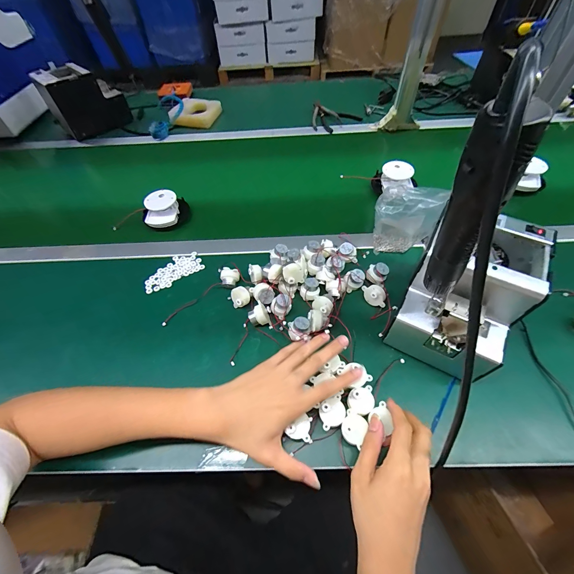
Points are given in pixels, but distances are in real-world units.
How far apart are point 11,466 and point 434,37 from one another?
0.996 metres

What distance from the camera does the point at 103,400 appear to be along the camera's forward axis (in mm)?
326

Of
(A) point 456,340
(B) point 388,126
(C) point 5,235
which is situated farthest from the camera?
(B) point 388,126

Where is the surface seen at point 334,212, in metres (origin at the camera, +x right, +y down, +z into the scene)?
(0.123, -0.191, 0.724)

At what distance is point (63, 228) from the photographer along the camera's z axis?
2.046ft

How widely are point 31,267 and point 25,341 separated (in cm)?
17.6

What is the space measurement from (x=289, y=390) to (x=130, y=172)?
89.8cm

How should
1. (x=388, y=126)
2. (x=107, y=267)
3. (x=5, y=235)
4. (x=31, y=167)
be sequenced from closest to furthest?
(x=107, y=267)
(x=5, y=235)
(x=388, y=126)
(x=31, y=167)

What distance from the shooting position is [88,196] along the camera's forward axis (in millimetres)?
946

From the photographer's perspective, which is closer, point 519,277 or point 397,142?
point 519,277

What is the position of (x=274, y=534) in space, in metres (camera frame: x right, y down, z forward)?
(-0.019, 0.376, 0.426)

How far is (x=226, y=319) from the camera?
0.460 metres

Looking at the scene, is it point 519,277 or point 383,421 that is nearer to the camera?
point 519,277

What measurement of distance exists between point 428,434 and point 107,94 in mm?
1163

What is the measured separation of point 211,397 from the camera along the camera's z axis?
1.055 ft

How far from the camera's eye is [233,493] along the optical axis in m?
0.448

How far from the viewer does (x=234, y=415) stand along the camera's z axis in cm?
30.9

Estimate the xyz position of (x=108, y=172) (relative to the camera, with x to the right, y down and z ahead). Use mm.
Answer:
(-566, -362, 890)

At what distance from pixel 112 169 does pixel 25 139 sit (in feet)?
0.799

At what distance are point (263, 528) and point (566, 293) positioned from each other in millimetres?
604

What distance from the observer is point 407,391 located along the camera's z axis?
15.81 inches

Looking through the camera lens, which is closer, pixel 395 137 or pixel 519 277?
pixel 519 277

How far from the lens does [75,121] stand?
972 millimetres
